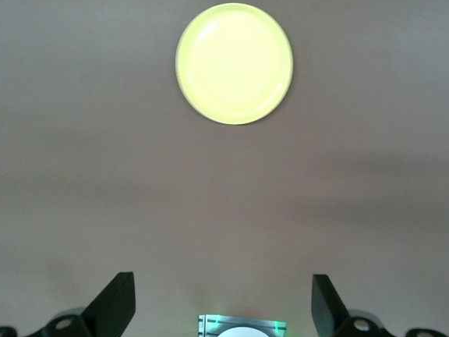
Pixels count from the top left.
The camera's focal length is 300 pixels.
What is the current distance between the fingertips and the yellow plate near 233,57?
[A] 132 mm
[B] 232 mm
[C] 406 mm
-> C
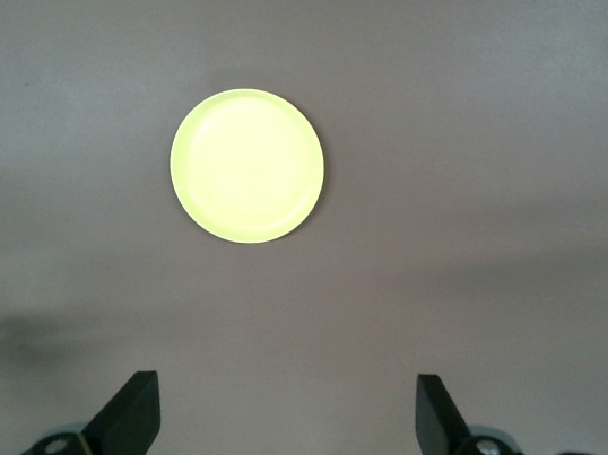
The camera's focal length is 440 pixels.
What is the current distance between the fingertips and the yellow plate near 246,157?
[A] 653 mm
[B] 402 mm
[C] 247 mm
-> B
